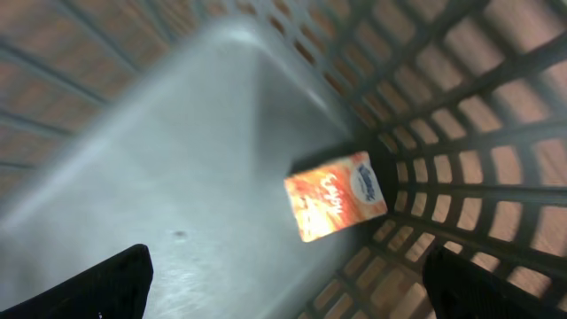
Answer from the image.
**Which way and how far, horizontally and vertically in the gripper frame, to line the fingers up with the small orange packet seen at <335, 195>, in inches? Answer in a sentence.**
The in-plane displacement from the gripper axis to the small orange packet seen at <335, 195> amounts to 1.5 in right and 2.0 in down.

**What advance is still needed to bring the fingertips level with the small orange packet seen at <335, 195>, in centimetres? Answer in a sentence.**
Along the gripper's pointing direction, the small orange packet seen at <335, 195> lies ahead of the fingertips by 11.9 cm.

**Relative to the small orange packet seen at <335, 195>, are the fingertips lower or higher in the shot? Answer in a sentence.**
In the shot, the fingertips appear lower than the small orange packet seen at <335, 195>.

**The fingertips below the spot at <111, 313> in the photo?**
No.

